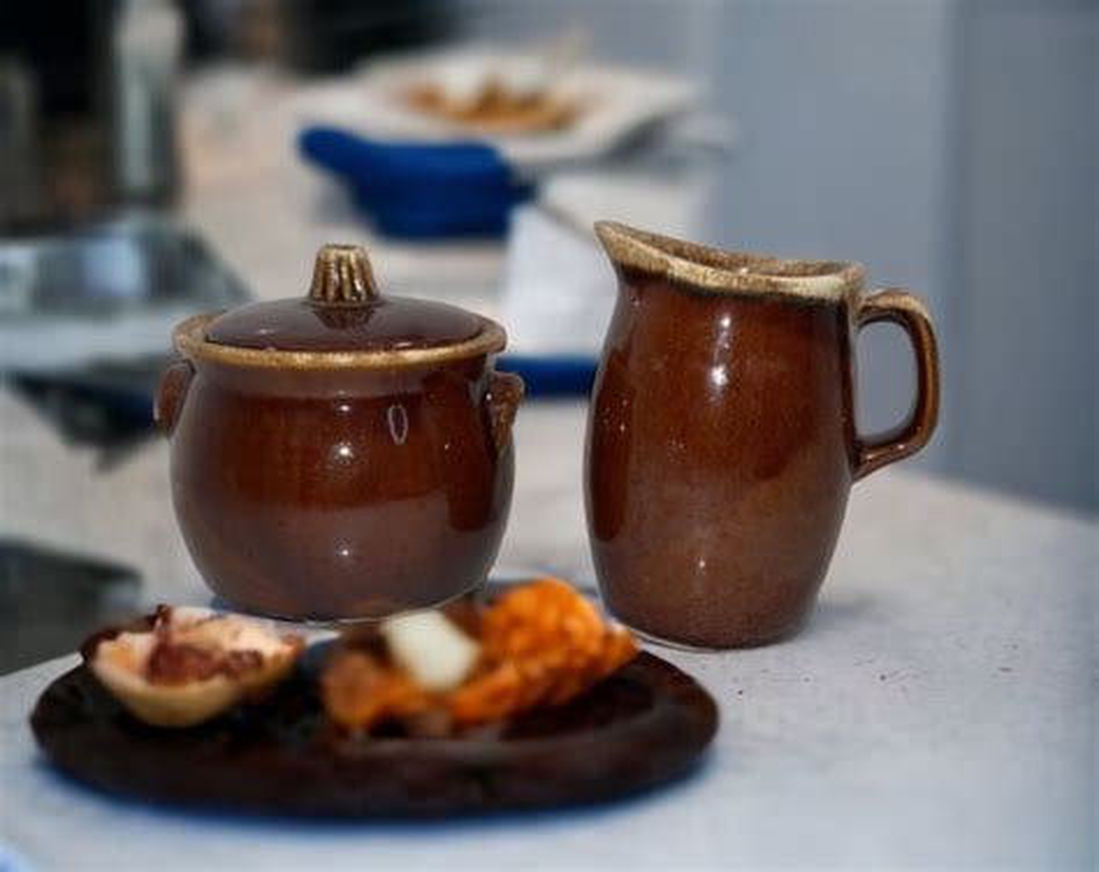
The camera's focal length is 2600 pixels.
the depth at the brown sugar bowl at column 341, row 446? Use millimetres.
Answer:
732 mm
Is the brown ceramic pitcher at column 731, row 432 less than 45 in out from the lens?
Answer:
Yes
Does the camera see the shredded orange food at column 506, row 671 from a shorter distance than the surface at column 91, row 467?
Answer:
Yes
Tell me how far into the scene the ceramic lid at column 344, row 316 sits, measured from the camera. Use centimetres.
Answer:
74.1 cm
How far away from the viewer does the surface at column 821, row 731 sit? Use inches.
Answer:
28.0 in
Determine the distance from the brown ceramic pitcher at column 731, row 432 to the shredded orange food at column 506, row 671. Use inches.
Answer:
4.6 in
